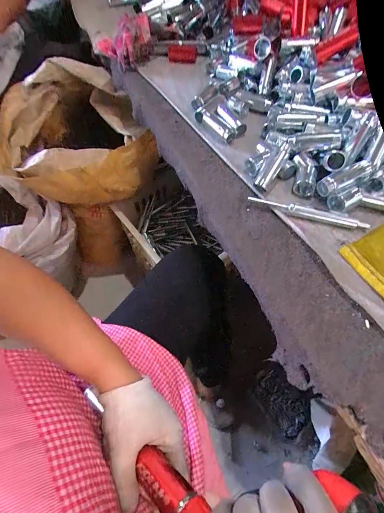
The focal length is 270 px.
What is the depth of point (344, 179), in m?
0.350
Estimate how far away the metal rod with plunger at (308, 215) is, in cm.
36.3
